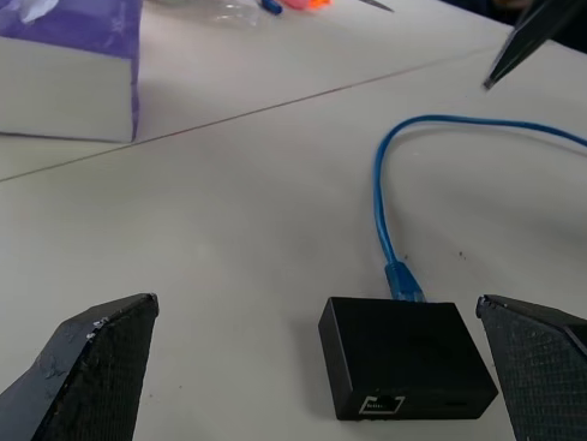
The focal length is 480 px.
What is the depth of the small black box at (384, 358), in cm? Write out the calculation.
Physical size ≈ 5.6 cm
Opposite edges: (326, 359), (481, 357)
Apparent size = √((481 - 326)² + (359 - 357)²) = 155 px
Distance from the camera = focal length · physical size / apparent size = 480 · 5.6 / 155 = 17.3 cm
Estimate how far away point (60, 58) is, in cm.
22.2
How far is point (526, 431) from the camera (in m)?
0.082
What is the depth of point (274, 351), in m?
0.180
